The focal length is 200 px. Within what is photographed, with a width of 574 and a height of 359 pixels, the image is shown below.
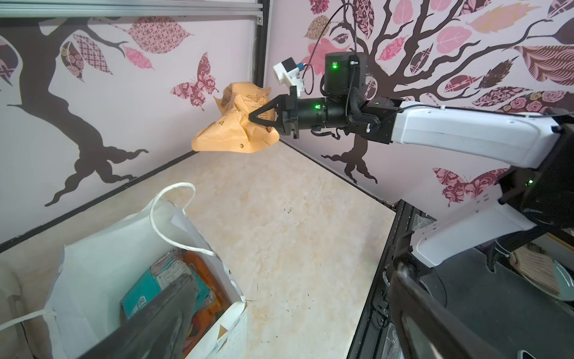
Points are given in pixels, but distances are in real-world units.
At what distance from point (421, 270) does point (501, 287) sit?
0.37 meters

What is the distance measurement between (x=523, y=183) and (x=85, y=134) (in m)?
0.89

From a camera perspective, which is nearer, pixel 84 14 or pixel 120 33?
pixel 84 14

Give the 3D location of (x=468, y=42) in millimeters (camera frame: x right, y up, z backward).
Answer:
(425, 286, -477)

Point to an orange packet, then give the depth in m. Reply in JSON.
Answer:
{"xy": [208, 277], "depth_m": 0.363}

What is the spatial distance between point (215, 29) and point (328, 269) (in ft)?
2.53

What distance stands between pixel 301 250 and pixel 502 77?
628 mm

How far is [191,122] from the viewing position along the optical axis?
29.43 inches

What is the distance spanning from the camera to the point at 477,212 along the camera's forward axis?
331 mm

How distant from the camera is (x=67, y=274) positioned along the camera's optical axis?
0.23m

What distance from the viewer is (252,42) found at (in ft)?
2.63

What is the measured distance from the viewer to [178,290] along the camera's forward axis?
0.271ft

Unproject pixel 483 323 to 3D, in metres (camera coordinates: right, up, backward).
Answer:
(0.478, -0.353, -0.496)

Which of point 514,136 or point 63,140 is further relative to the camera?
point 63,140

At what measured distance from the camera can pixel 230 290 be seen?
0.26m

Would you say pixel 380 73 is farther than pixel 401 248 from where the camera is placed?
Yes

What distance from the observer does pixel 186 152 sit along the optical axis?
78.0 cm

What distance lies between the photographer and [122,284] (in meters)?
0.33

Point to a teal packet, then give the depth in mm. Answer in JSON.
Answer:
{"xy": [149, 286], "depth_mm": 339}
